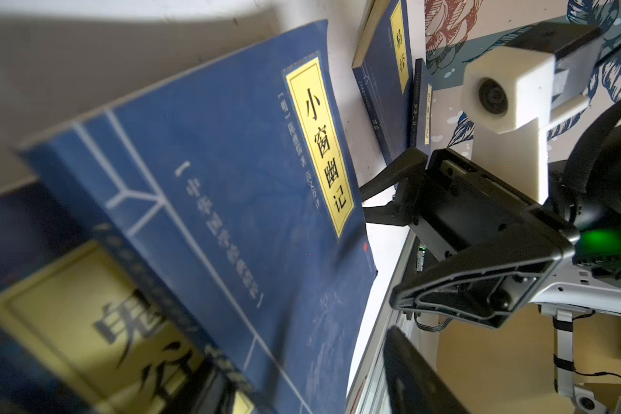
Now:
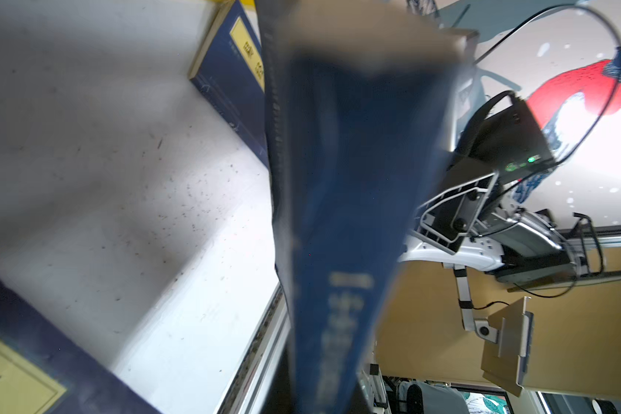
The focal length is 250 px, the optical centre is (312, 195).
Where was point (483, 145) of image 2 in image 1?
moved
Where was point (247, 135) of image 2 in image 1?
[384, 135]
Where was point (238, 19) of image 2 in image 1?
[398, 3]
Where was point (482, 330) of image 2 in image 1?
[584, 402]
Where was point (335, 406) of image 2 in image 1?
moved
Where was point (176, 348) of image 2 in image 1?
hidden
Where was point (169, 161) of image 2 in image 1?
hidden
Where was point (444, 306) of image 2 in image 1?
[525, 353]
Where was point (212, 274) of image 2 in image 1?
hidden
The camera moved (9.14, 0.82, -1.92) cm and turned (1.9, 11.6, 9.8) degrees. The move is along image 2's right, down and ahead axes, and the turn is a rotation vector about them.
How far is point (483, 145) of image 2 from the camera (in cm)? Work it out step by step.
Match in image 1: it moved, so can't triangulate
Estimated depth ≈ 25.0 cm
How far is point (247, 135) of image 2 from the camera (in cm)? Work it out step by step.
Match in image 1: (384, 135)
Lens distortion: small
With the camera's turn undone = (384, 135) rotated by (-1.9, -11.6, -9.8) degrees = (321, 139)
Disparity in x = 321 − 247 = 74 px
Pixels from centre = 321 − 312 = 9 px
Depth = (focal length × move right − pixels from centre × move ahead) / disparity = (250 × 9.14 − 9 × (-1.92)) / 74 = (2285 − (-17.28)) / 74 = 2302.28 / 74 = 31.1 cm
